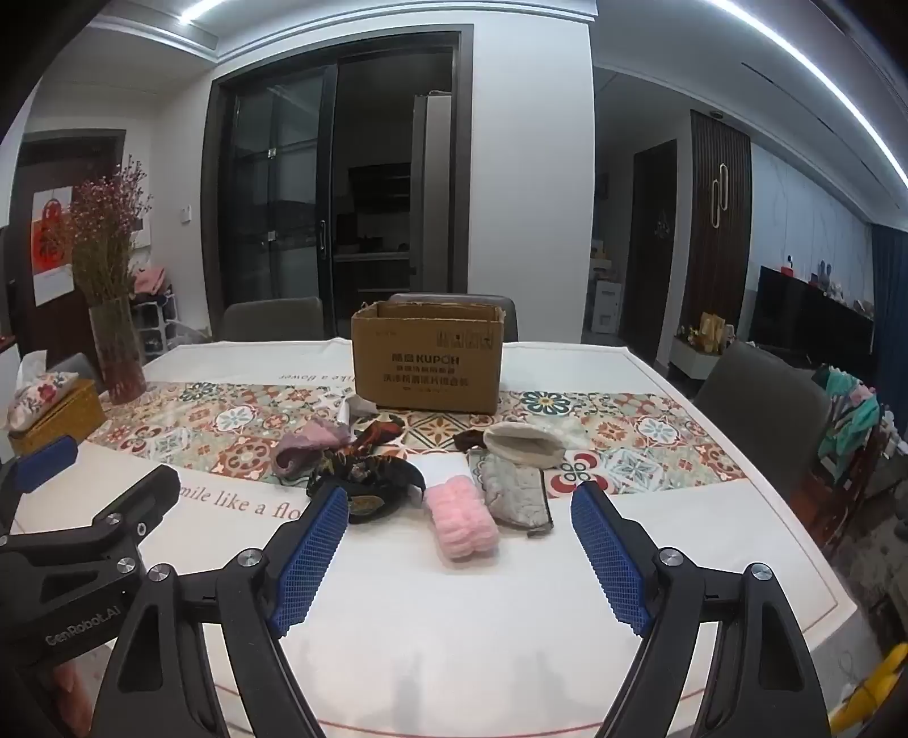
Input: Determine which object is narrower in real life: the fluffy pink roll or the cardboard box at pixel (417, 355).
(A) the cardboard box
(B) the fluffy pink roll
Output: (B)
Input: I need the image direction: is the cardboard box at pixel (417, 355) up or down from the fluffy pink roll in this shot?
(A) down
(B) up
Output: (B)
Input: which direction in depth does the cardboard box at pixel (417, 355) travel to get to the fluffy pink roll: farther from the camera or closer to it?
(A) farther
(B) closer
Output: (B)
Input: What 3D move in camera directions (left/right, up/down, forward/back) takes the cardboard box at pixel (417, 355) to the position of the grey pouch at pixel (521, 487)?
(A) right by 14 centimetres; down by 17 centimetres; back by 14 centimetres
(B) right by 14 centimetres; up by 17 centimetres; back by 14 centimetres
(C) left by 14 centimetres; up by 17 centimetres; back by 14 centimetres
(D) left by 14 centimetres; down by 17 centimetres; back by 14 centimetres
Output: (A)
